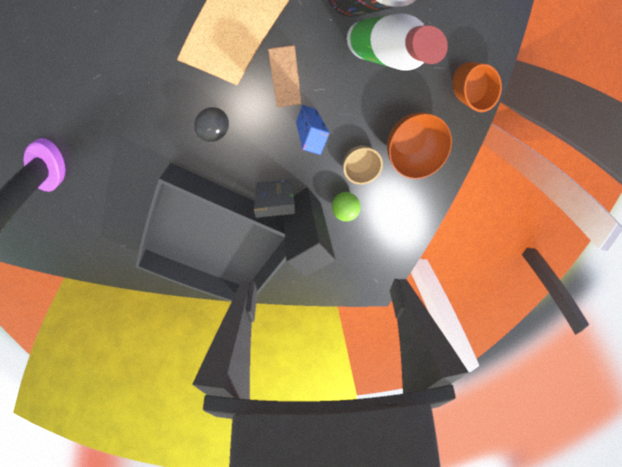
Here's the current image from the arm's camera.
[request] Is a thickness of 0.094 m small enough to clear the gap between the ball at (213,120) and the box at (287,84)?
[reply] Nope.
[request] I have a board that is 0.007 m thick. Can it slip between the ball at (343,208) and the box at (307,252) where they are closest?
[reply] Yep.
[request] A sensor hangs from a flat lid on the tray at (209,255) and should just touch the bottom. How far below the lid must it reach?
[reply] Roughly 0.043 m.
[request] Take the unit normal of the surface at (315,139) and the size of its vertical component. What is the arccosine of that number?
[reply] Roughly 0 deg.
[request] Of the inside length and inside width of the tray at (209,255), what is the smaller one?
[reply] Roughly 0.177 m.
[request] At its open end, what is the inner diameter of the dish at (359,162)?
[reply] Roughly 0.050 m.
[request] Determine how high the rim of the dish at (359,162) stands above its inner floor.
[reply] Roughly 0.021 m.
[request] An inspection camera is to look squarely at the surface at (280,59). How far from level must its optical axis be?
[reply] Roughly 90 deg.
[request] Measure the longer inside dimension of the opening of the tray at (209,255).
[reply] Roughly 0.207 m.
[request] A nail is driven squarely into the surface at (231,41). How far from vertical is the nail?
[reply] Roughly 0 deg.
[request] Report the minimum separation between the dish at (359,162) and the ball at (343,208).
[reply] Roughly 0.019 m.
